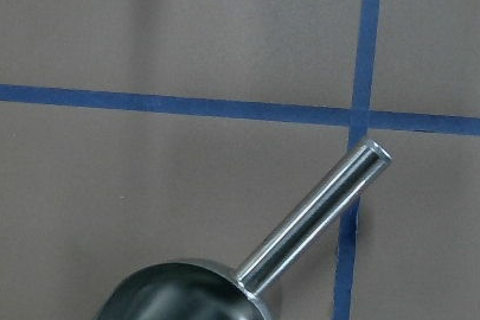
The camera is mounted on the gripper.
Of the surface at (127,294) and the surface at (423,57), the surface at (127,294) is higher.
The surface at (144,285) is 0.04 m above the table.
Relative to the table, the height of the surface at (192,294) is 0.04 m.
